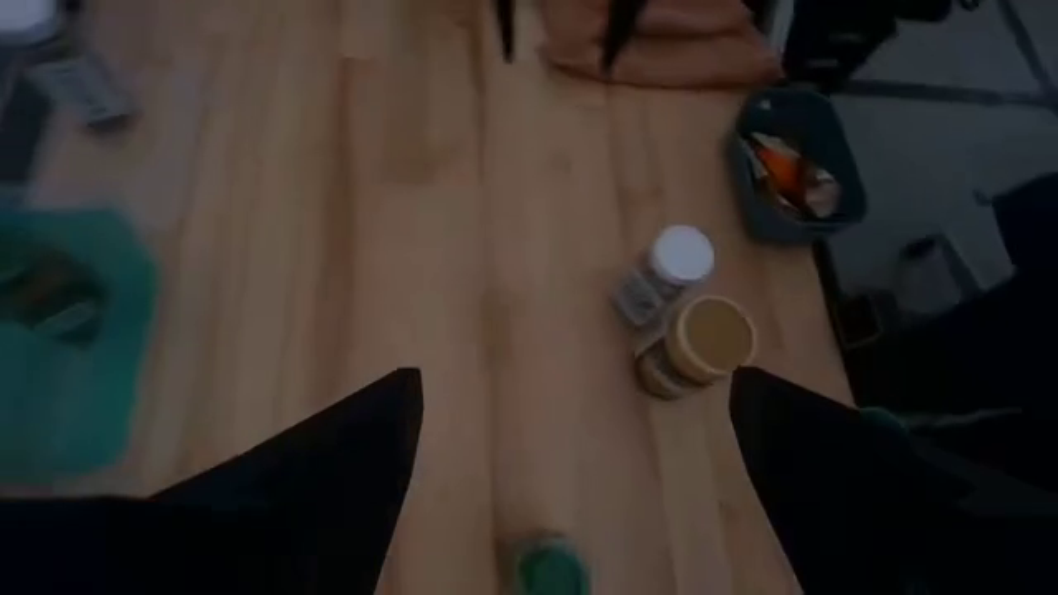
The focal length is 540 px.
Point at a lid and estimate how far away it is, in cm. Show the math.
Pixel: (681, 253)
Opposite edges: (650, 255), (713, 255)
Size in the image = 713 - 650 = 63 px
True size ~ 4.8 cm
Distance from the camera = focal length * true size / size in the image = 540 * 4.8 / 63 = 41.1 cm
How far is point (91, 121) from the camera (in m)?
0.46
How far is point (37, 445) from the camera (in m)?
0.38
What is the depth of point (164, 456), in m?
0.39
